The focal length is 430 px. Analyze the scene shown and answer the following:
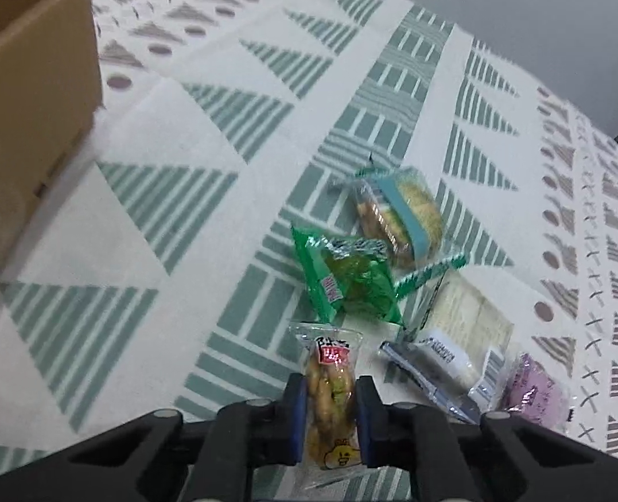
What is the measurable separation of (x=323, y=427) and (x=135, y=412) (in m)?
0.08

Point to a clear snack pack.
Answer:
(331, 395)

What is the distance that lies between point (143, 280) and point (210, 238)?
40mm

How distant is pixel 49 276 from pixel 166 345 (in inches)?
2.56

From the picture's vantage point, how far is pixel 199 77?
26.6cm

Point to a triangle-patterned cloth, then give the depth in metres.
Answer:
(199,142), 0.236 metres

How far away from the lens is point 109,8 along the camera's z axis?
289 millimetres

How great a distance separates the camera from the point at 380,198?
0.766 ft

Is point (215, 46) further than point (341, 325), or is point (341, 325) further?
point (215, 46)

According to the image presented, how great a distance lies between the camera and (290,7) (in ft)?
1.18

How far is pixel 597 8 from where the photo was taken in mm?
975

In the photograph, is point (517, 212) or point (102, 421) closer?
point (102, 421)

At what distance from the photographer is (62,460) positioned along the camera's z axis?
0.210 feet

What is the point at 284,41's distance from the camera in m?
0.32

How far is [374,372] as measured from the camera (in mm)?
198

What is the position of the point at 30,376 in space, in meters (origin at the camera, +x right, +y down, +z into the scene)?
(-0.118, 0.050, 0.145)

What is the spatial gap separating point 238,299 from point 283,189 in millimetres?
74

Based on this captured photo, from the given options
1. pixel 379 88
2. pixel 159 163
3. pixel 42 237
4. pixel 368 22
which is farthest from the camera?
pixel 368 22

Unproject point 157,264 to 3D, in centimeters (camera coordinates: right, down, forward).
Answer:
(-7.1, 0.6, 19.0)
